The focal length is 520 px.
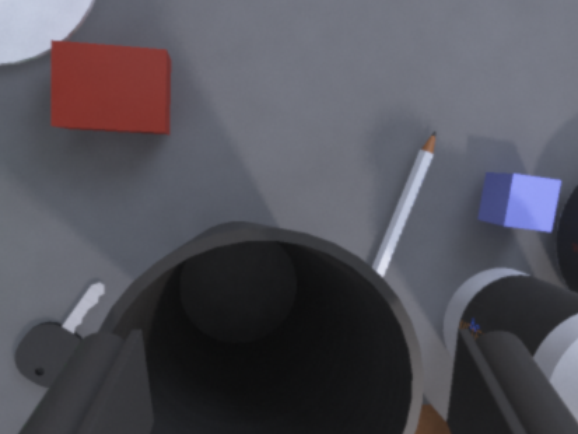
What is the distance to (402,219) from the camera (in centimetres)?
24.1

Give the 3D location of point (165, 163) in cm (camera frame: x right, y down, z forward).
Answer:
(-5.4, -2.4, 22.9)

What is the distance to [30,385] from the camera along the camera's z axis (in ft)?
0.759

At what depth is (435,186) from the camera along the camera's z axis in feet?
0.814

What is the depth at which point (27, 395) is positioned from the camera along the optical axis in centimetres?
23.2

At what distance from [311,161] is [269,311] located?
0.072m

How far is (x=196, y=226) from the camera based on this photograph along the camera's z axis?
23.4 centimetres

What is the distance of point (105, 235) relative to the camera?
0.750ft

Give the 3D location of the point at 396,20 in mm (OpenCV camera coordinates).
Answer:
(49, -90, 236)

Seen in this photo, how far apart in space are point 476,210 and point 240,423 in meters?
0.151

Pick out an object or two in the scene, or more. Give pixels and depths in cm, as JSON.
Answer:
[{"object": "key", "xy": [53, 342], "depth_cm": 22.7}, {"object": "pencil", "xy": [405, 206], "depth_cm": 24.0}, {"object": "cup", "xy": [272, 366], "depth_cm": 21.4}, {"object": "bottle", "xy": [570, 353], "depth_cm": 17.5}, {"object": "block", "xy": [109, 87], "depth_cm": 20.0}]

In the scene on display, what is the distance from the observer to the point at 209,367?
210mm

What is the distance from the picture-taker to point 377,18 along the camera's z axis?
0.235m

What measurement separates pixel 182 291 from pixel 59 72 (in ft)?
0.339

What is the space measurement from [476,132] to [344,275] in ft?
0.440
